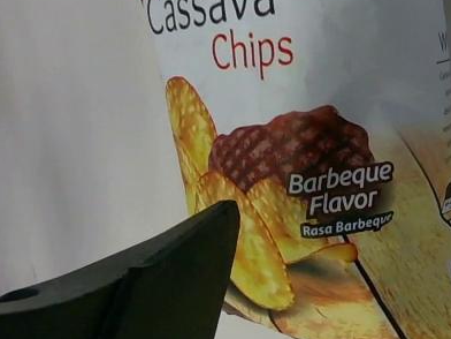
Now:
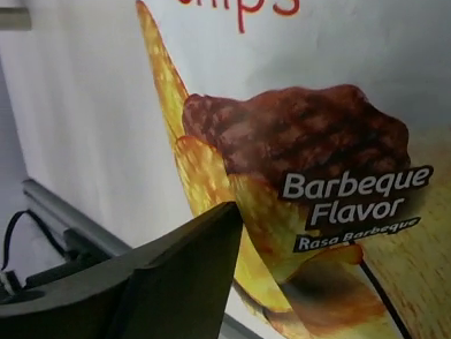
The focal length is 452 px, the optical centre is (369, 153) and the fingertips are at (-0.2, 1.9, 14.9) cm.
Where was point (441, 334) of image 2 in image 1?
[413, 312]
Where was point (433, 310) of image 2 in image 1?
[405, 294]
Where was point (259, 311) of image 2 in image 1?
[264, 315]
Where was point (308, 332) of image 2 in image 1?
[315, 307]
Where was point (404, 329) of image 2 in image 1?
[386, 310]
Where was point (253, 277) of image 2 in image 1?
[255, 285]
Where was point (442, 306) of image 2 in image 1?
[411, 289]
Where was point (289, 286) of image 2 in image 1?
[298, 269]
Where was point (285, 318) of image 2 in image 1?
[289, 313]
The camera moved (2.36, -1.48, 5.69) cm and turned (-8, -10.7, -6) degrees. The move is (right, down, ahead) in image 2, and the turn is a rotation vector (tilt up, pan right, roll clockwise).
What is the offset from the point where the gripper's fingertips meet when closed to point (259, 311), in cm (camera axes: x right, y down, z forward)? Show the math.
Same point in image 1: (264, 315)
Lens distortion: small
With the camera's turn undone = (264, 315) rotated by (8, 10.7, 6) degrees = (340, 237)
Shift in x = 340 - 259 = 81 px
Pixels from centre = 340 - 369 = -29 px
Depth = (focal length * move right - pixels from centre * move ahead) / shift = (452 * 2.36 - (-29) * 5.69) / 81 = (1066.72 - (-165.01)) / 81 = 1231.73 / 81 = 15.2 cm
Right of the camera = (x - centre x) * depth / focal length = (259 - 369) * 15.2 / 452 = -3.7 cm
Down from the camera = (y - centre y) * depth / focal length = (311 - 153) * 15.2 / 452 = 5.3 cm
From the fingertips = (right, down, depth) - fingertips = (-3.7, 5.3, 15.2) - (-0.2, 1.9, 14.9) = (-3.5, 3.4, 0.3) cm
Between the fingers? no
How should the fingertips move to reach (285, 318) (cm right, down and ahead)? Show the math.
Same point in image 1: (289, 313)
Lens distortion: small
With the camera's turn undone = (289, 313) rotated by (8, 10.7, 6) degrees = (363, 238)
Shift in y = 238 - 318 = -80 px
Pixels from centre = 238 - 153 = 85 px
Depth = (focal length * move down - pixels from centre * move ahead) / shift = (452 * (-1.48) - 85 * 5.69) / (-80) = (-668.96 - 483.65) / (-80) = -1152.61 / (-80) = 14.4 cm
Right of the camera = (x - centre x) * depth / focal length = (285 - 369) * 14.4 / 452 = -2.7 cm
Down from the camera = (y - centre y) * depth / focal length = (318 - 153) * 14.4 / 452 = 5.3 cm
From the fingertips = (right, down, depth) - fingertips = (-2.7, 5.3, 14.4) - (-0.2, 1.9, 14.9) = (-2.5, 3.4, -0.5) cm
Between the fingers? maybe
